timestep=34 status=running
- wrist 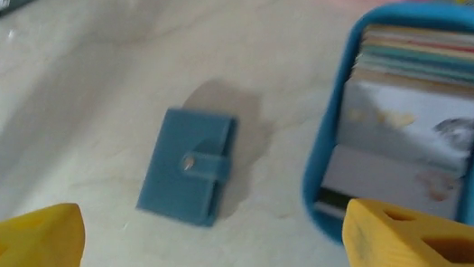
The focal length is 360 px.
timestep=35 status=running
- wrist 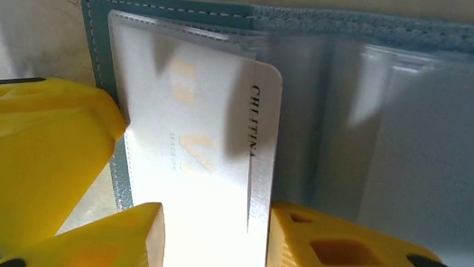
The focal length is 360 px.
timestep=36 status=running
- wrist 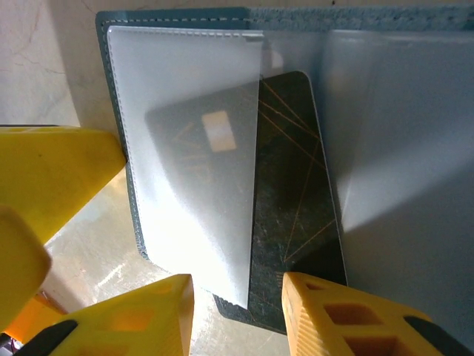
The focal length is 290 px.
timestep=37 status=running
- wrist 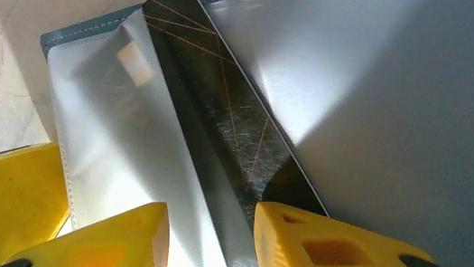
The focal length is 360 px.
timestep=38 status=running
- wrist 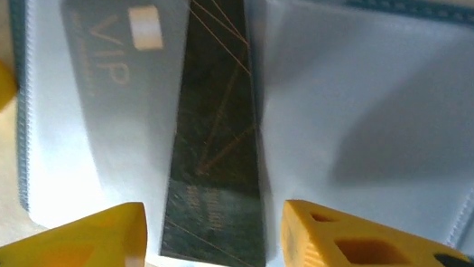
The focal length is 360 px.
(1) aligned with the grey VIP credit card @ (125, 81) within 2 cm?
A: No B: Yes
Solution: A: No
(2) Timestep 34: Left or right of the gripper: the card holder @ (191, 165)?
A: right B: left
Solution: B: left
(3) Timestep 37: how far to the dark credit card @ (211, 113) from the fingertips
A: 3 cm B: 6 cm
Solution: A: 3 cm
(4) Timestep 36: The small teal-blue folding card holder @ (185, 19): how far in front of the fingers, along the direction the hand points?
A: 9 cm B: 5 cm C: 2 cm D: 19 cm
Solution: C: 2 cm
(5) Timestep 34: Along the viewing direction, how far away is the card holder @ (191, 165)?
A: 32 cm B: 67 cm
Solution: A: 32 cm
